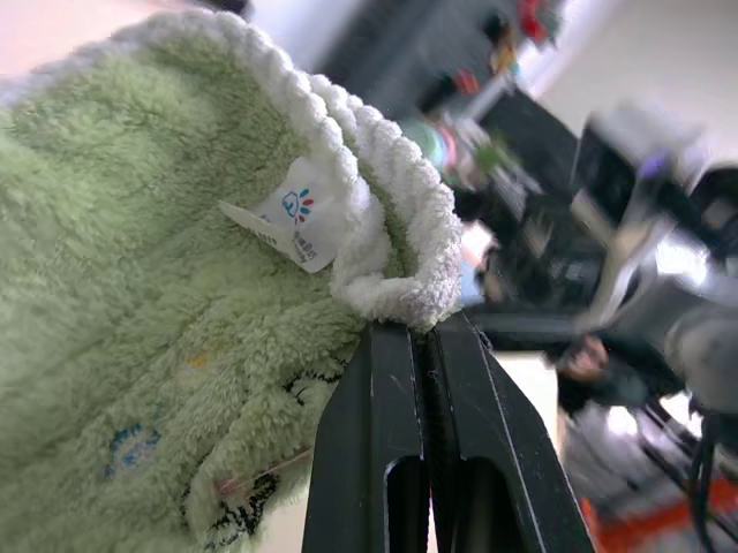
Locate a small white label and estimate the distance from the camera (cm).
column 302, row 212, 11.2 centimetres
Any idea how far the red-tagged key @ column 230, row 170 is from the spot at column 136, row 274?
The camera can't see the red-tagged key from here.
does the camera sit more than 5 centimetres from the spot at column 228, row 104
yes
